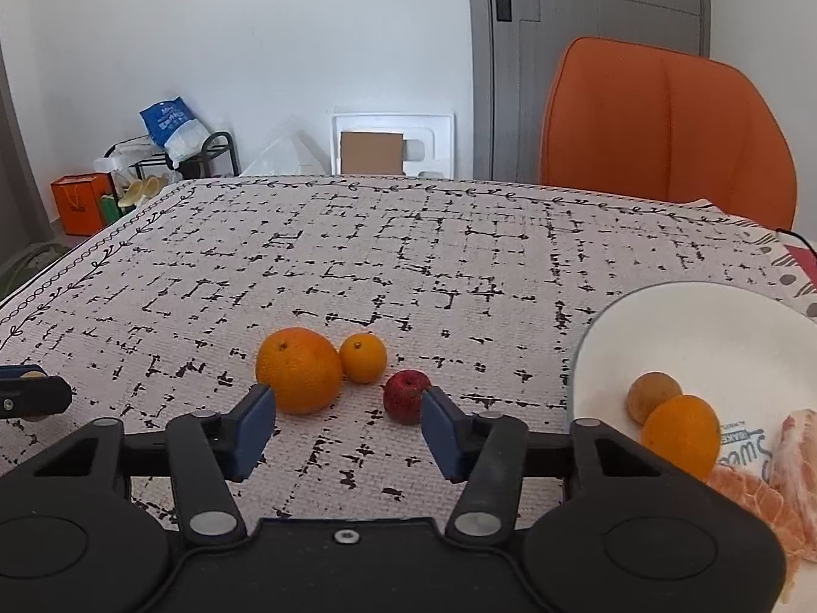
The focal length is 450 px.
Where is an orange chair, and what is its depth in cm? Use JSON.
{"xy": [666, 129], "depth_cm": 54.9}
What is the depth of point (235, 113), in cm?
178.7
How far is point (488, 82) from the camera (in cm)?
140.8
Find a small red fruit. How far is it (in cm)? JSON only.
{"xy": [407, 396], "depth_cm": 19.2}
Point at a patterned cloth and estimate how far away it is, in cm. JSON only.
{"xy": [395, 250], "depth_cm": 32.6}
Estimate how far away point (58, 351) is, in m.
0.260
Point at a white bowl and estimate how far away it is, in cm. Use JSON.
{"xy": [636, 322], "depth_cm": 19.1}
